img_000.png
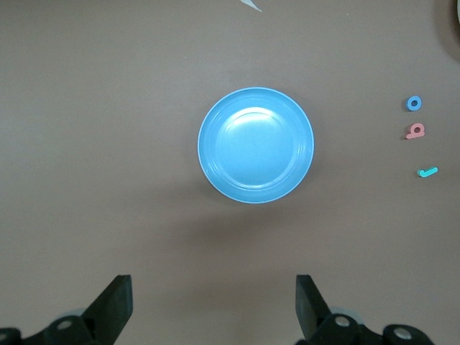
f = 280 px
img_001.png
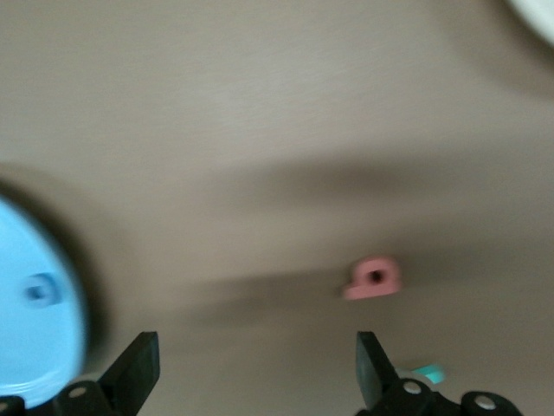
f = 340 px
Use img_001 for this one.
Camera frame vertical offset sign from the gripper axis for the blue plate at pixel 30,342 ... down
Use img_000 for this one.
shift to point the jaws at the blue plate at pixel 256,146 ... 5.3 centimeters right, 8.5 centimeters up
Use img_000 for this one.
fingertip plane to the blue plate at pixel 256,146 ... 33.4 centimeters
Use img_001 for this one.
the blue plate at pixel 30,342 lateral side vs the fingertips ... left
